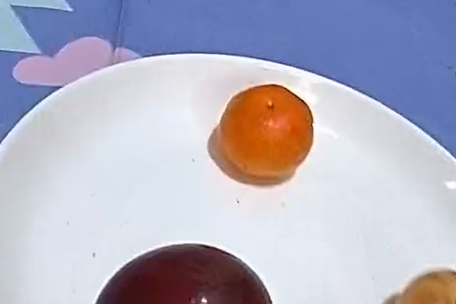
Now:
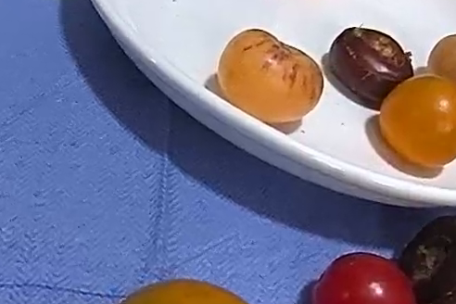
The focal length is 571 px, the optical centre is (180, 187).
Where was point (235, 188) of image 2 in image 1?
out of view
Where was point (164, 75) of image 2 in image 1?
out of view
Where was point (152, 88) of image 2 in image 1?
out of view
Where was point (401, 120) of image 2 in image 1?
out of view
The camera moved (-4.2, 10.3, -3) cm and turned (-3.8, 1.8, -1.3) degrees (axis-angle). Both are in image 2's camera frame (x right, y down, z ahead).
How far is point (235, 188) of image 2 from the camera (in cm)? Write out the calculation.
Same point in image 1: out of view, so can't triangulate
Depth ≈ 21.2 cm
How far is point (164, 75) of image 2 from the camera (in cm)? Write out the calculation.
Same point in image 1: out of view, so can't triangulate
Depth ≈ 18.8 cm
